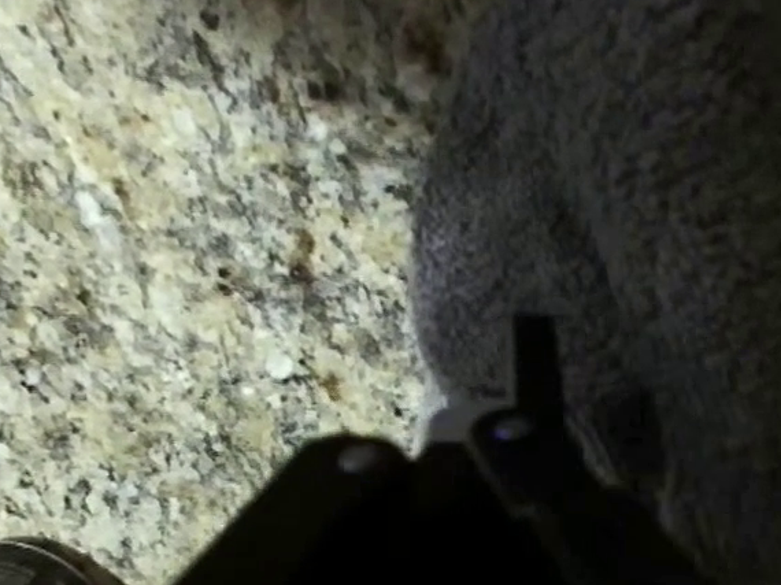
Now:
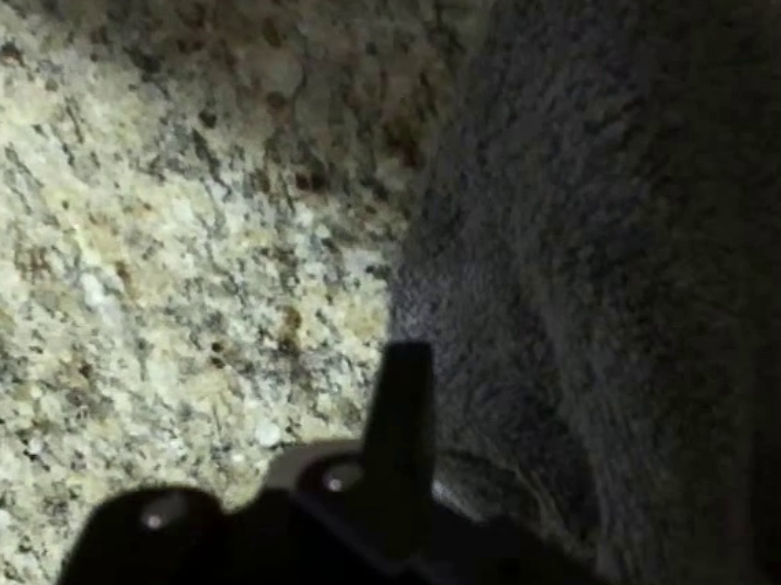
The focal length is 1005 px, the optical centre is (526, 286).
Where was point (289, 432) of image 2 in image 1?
[302, 364]
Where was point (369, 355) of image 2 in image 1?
[388, 283]
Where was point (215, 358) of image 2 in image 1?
[222, 284]
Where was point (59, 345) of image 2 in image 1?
[54, 269]
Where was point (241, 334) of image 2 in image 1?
[250, 259]
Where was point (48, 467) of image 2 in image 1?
[47, 399]
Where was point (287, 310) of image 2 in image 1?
[299, 233]
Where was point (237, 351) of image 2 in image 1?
[246, 277]
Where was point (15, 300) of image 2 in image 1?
[6, 220]
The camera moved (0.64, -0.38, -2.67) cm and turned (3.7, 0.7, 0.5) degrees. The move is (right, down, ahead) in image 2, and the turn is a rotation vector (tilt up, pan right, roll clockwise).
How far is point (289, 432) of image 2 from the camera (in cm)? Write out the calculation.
Same point in image 1: (302, 364)
Lens distortion: small
With the camera's turn undone = (302, 364) rotated by (-3.7, -0.7, -0.5) degrees = (288, 432)
Disparity in x = 288 - 289 = -1 px, too small to triangulate
Estimated depth ≈ 34.3 cm
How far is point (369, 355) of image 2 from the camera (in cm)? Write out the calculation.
Same point in image 1: (388, 283)
Lens distortion: small
With the camera's turn undone = (388, 283) rotated by (-3.7, -0.7, -0.5) degrees = (375, 349)
Disparity in x = 375 - 369 = 6 px, too small to triangulate
Estimated depth ≈ 32.6 cm
